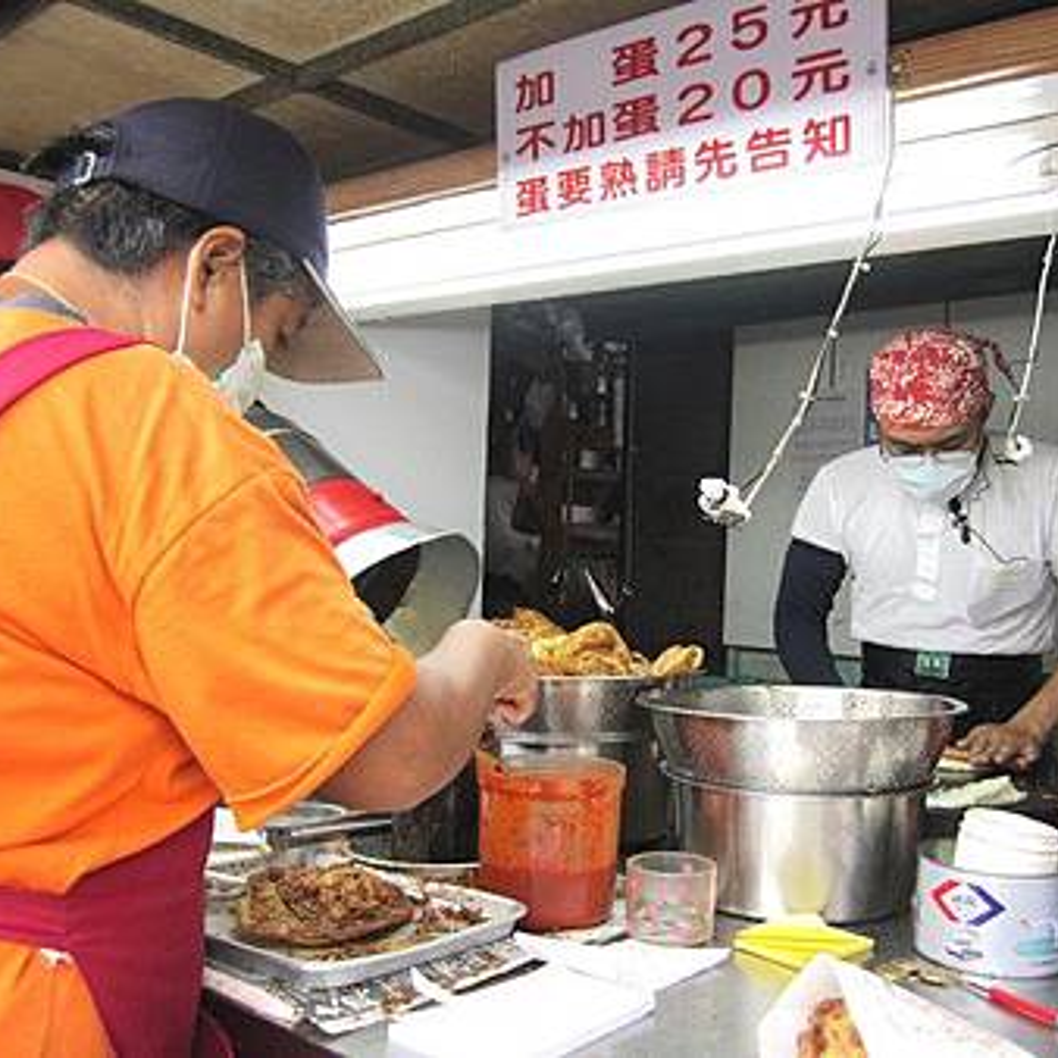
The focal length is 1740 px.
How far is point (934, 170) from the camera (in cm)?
203.5
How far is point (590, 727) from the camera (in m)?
1.769
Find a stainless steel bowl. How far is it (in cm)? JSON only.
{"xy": [802, 737], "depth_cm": 154.4}
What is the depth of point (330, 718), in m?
1.202
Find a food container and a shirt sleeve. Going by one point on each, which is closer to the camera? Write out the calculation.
Food container: at (364, 962), depth ≈ 141.3 cm
Shirt sleeve: at (264, 649), depth ≈ 119.0 cm
Comparison: 119.0 < 141.3
Answer: shirt sleeve
